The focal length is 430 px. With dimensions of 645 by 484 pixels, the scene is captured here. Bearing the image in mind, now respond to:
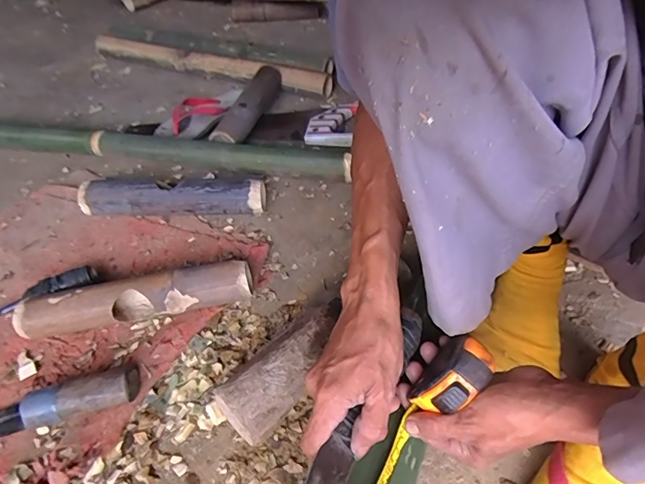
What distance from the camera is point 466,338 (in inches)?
13.78

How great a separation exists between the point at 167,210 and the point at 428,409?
47.4 centimetres

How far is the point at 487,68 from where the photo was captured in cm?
16.7

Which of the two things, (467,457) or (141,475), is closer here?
(467,457)

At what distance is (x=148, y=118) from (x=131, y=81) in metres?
0.164

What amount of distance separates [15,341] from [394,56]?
1.892 ft

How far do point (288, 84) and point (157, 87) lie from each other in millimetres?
314

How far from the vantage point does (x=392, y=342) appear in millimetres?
322

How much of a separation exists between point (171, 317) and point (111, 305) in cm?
7.0

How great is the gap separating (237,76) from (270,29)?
0.256 meters

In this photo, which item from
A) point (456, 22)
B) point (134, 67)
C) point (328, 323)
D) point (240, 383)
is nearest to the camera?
point (456, 22)

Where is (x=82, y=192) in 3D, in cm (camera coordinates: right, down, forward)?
(-35.8, -7.3, 63.5)

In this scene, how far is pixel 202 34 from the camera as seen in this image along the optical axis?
42.04 inches

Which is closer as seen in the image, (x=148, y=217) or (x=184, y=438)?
(x=184, y=438)

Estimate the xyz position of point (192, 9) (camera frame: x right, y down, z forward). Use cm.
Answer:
(-35.6, -63.5, 116.4)

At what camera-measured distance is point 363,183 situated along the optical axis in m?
0.378

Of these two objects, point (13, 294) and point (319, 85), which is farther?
point (319, 85)

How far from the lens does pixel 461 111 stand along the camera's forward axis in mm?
184

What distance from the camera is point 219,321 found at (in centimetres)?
53.5

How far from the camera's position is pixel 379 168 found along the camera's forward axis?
1.218 ft

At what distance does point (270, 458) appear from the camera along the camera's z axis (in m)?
0.429

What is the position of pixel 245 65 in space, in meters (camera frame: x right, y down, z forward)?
(-0.159, -0.364, 0.879)

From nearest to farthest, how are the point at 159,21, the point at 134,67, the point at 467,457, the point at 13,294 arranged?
the point at 467,457 < the point at 13,294 < the point at 134,67 < the point at 159,21
